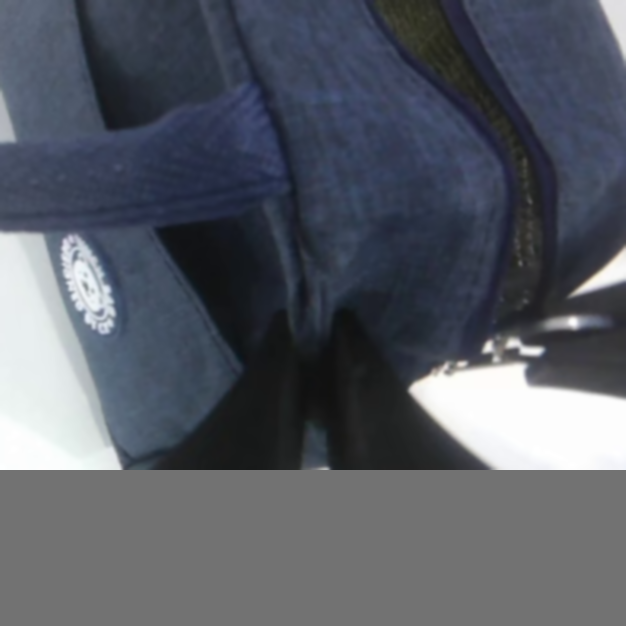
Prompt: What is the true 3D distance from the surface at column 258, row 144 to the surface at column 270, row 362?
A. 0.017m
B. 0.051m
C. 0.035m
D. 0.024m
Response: C

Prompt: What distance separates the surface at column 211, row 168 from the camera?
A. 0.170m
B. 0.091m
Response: B

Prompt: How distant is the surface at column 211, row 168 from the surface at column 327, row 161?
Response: 0.019m.

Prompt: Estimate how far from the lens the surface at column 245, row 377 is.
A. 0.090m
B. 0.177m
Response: A

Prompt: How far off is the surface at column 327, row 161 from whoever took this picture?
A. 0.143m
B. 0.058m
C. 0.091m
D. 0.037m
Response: C

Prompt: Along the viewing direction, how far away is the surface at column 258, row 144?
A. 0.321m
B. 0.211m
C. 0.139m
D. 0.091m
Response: D

